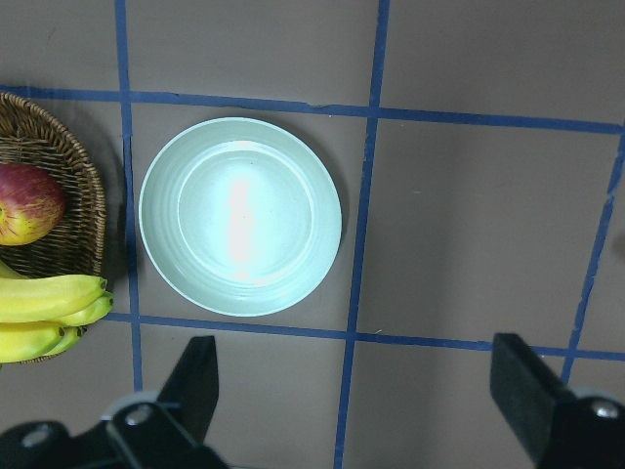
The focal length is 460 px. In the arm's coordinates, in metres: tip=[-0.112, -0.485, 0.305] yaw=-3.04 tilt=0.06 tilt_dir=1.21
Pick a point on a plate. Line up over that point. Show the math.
Plate: pixel (239, 207)
Where the gripper would land: (346, 193)
Gap right in the picture ≈ -0.106 m
Gap up in the picture ≈ -0.011 m
Picture right, in the arm's axes = (cos(yaw), sin(yaw)) = (cos(-3.04), sin(-3.04)) = (-0.995, -0.101)
Picture up, in the arm's axes = (-sin(yaw), cos(yaw)) = (0.101, -0.995)
Move = gap right × picture right + gap up × picture up = -0.106 × (-0.995, -0.101) + (-0.011) × (0.101, -0.995) = (0.104, 0.022) m
New position = tip + move = (-0.112, -0.485) + (0.104, 0.022) = (-0.008, -0.463) m
Distance to move = √(0.104² + 0.022²) = 0.106 m
Lined up already (within 0.02 m)? 0.106 ≥ 0.02, so no
